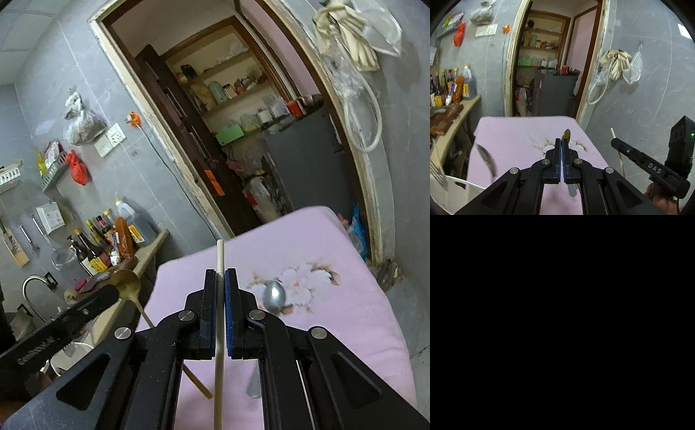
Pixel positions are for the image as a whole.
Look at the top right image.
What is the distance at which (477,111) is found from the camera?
64.9 centimetres

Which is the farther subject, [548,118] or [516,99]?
[516,99]

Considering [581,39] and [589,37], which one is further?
[581,39]

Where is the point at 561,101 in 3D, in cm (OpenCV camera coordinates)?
(1.3, -17.6, 134.2)

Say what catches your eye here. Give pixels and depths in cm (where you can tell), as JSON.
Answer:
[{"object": "gold spoon", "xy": [566, 136]}, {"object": "white bin", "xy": [460, 190]}, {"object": "cloth", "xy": [509, 140], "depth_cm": 34.0}]

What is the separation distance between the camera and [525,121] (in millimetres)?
460

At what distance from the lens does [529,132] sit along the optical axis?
407 mm

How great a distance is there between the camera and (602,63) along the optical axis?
731 millimetres

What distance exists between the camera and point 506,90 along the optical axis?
0.688 meters

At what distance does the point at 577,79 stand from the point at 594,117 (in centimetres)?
55.6

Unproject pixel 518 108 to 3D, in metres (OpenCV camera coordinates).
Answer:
(-0.736, -0.121, 1.691)

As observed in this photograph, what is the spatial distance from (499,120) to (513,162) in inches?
8.97

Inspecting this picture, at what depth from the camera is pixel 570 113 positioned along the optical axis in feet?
4.871

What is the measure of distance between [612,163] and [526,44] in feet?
7.226

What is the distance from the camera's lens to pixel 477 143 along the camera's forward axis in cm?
27.4

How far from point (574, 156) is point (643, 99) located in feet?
2.358

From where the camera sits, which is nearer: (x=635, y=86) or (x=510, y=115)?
(x=635, y=86)

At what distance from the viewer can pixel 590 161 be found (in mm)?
333
